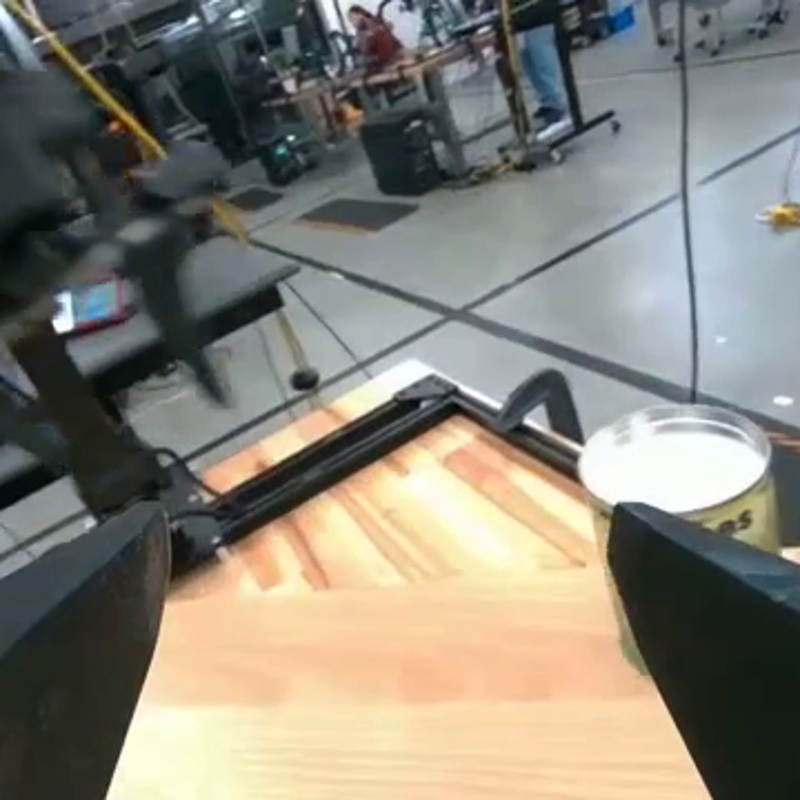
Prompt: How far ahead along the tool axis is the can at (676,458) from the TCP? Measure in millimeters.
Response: 157 mm

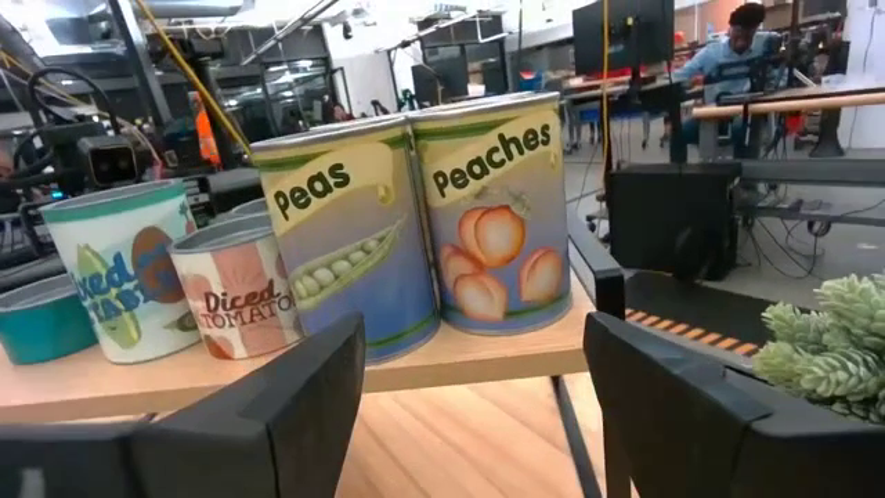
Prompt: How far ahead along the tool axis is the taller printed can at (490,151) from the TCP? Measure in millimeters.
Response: 83 mm

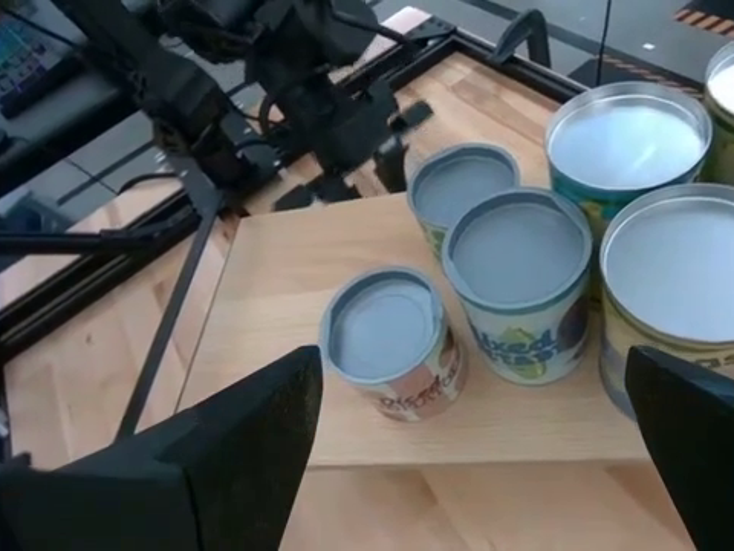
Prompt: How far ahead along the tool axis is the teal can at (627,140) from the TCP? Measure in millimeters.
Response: 129 mm

